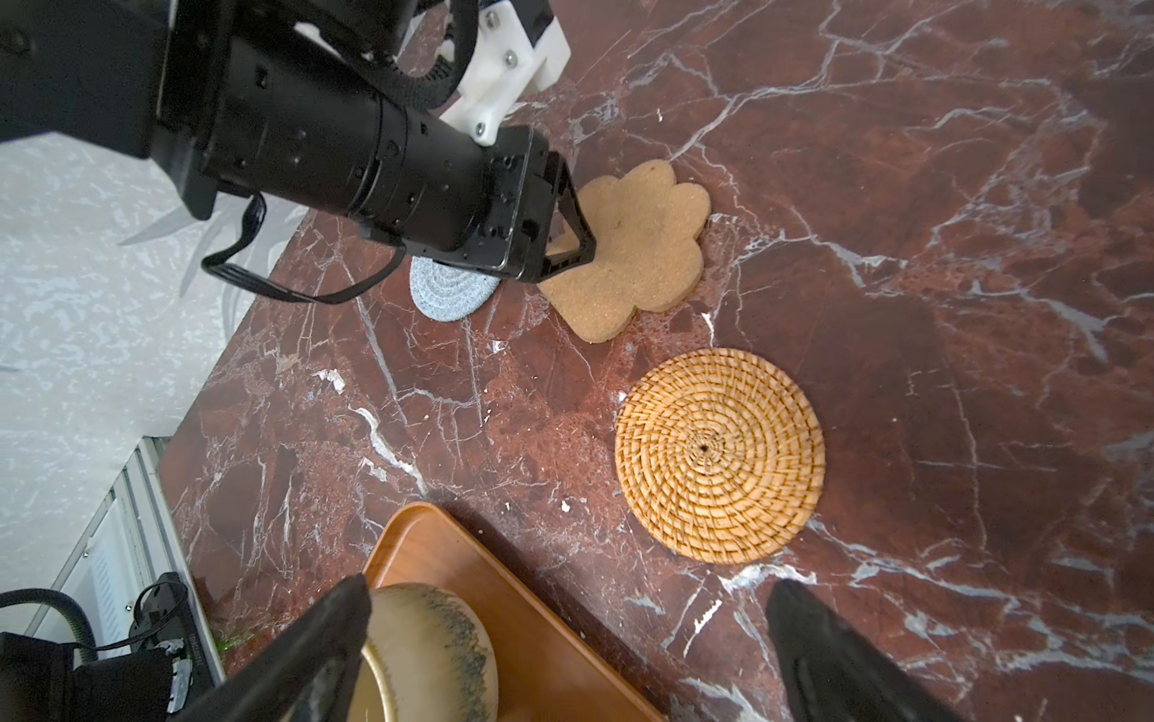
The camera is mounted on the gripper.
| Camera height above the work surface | 0.24 m |
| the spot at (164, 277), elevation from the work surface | 0.06 m |
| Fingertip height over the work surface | 0.14 m |
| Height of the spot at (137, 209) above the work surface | 0.11 m |
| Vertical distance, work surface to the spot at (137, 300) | 0.07 m |
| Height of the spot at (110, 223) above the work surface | 0.12 m |
